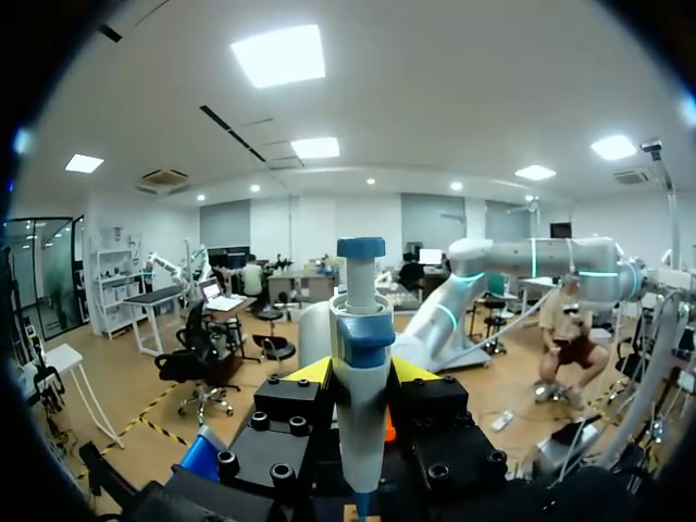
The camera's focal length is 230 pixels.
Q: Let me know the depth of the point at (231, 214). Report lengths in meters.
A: approx. 4.748 meters
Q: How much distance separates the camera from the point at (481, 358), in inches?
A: approx. 82.7 inches
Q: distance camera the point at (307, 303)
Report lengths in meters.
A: approx. 3.844 meters
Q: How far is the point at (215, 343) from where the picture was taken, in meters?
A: approx. 2.122 meters
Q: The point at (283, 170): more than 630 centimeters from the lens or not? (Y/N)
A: N
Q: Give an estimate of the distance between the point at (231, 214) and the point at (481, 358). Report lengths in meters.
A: approx. 5.565 meters
